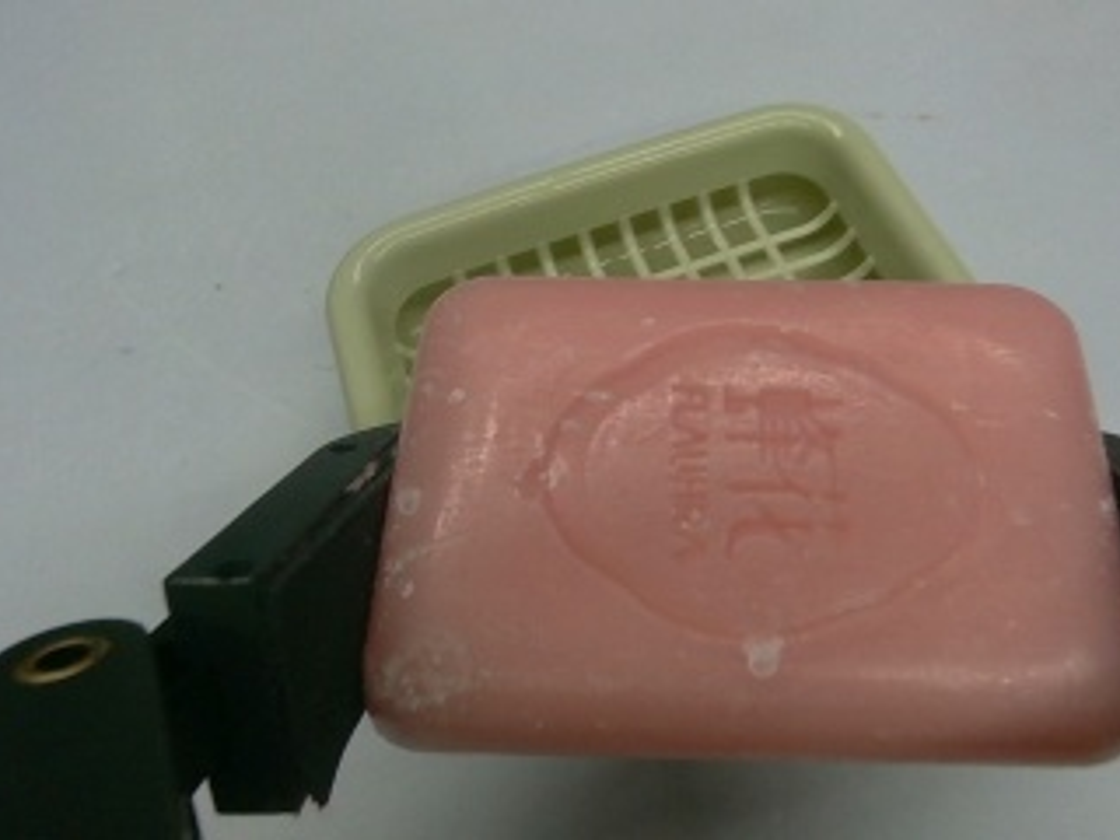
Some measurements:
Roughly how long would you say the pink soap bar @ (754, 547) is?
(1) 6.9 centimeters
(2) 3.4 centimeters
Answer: (1) 6.9 centimeters
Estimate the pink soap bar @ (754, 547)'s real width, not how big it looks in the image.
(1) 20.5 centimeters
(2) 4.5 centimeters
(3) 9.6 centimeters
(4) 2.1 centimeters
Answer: (2) 4.5 centimeters
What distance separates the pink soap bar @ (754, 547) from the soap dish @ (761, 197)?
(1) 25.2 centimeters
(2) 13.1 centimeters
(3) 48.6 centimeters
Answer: (2) 13.1 centimeters
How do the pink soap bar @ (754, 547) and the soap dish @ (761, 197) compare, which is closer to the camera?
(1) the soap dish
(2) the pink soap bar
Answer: (2) the pink soap bar
